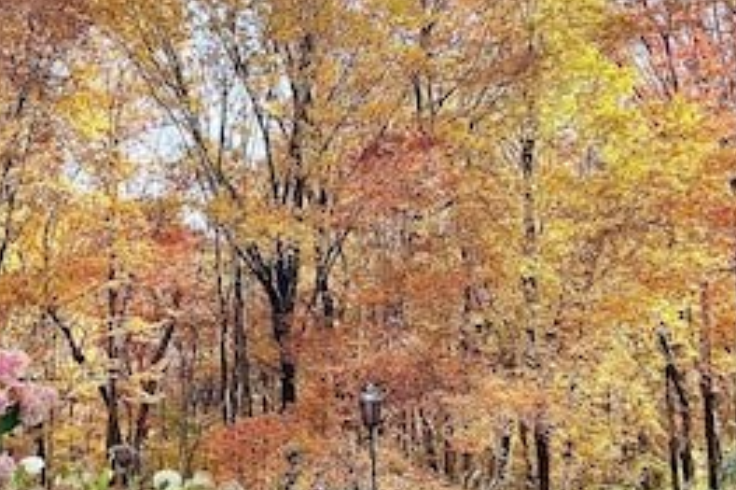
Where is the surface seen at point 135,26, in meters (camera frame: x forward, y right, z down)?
(9.94, -2.16, -2.03)

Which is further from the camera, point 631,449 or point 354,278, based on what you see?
point 631,449

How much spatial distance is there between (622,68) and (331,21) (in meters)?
3.79

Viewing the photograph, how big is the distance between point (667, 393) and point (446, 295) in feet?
30.0

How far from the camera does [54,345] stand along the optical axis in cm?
1506

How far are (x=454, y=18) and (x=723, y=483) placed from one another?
16.9 ft

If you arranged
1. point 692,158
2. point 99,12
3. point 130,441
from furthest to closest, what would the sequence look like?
point 130,441 > point 692,158 > point 99,12

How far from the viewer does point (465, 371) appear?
10845 mm

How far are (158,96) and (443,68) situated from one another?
107 inches

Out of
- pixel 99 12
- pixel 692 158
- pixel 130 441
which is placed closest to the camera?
pixel 99 12

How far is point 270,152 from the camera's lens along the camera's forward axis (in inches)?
411

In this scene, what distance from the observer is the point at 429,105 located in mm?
10776

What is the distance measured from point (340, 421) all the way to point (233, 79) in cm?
335

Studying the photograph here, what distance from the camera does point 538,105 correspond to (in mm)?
11170

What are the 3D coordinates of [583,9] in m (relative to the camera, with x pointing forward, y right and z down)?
(11.12, 2.03, -2.27)

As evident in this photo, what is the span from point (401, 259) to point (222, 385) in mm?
7918

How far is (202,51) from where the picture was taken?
33.5ft

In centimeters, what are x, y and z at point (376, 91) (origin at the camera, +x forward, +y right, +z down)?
(1024, 5, -142)

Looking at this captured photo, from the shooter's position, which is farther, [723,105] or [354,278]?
[723,105]

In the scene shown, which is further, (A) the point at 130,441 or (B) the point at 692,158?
(A) the point at 130,441

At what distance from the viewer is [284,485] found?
9.63 metres

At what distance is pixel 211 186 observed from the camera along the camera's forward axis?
10.6 metres

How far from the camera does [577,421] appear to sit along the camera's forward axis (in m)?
12.8
